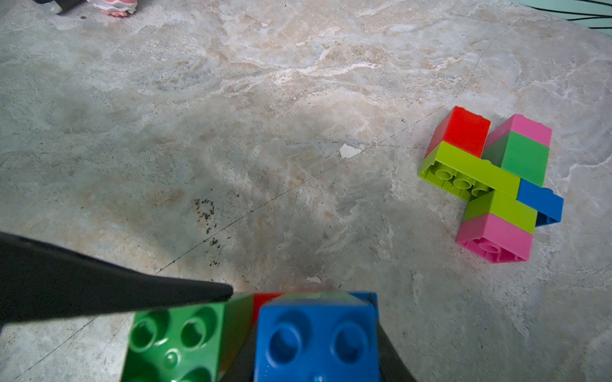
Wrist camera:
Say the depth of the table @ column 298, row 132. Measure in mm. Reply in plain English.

The camera is separated from the table @ column 298, row 132 by 216 millimeters.

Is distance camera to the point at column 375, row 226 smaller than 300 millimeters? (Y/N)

Y

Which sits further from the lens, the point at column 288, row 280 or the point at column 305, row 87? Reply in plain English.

Measured from the camera, the farther of the point at column 305, row 87 and the point at column 288, row 280 is the point at column 305, row 87.

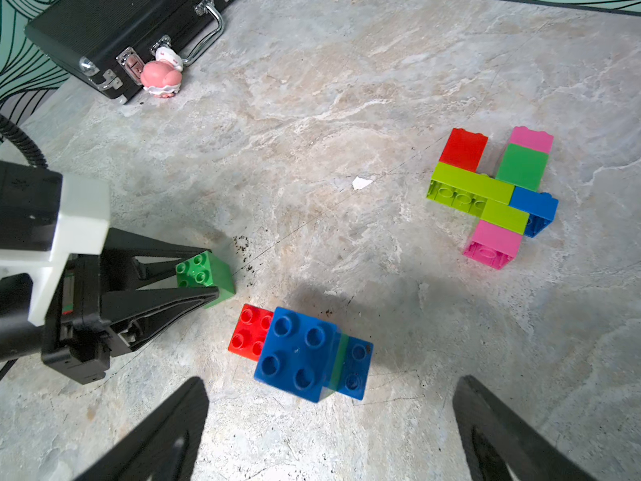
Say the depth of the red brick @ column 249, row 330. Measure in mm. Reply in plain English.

The camera is separated from the red brick @ column 249, row 330 by 192 millimeters.

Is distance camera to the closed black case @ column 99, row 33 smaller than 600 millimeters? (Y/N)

Y

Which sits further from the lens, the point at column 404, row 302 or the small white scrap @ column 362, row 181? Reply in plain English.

Measured from the camera, the farther of the small white scrap @ column 362, row 181 and the point at column 404, row 302 is the small white scrap @ column 362, row 181.

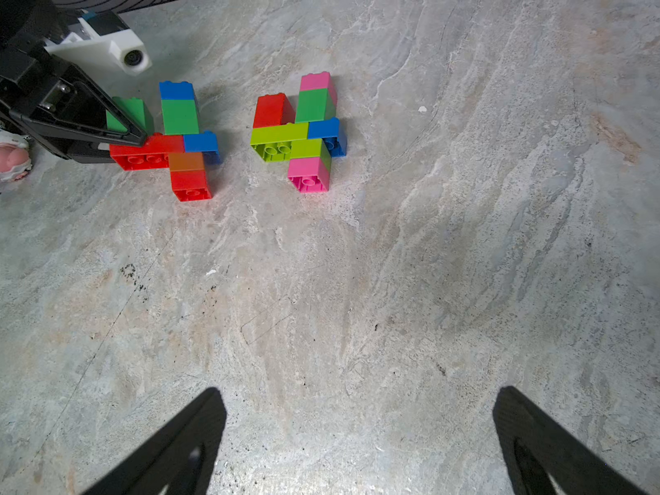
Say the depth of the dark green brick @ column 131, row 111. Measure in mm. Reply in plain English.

The camera is separated from the dark green brick @ column 131, row 111 by 308 millimeters.

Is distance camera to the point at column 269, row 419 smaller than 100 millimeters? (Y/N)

N

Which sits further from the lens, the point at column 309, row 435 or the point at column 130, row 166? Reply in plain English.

Measured from the camera, the farther of the point at column 130, row 166 and the point at column 309, row 435 is the point at column 130, row 166.

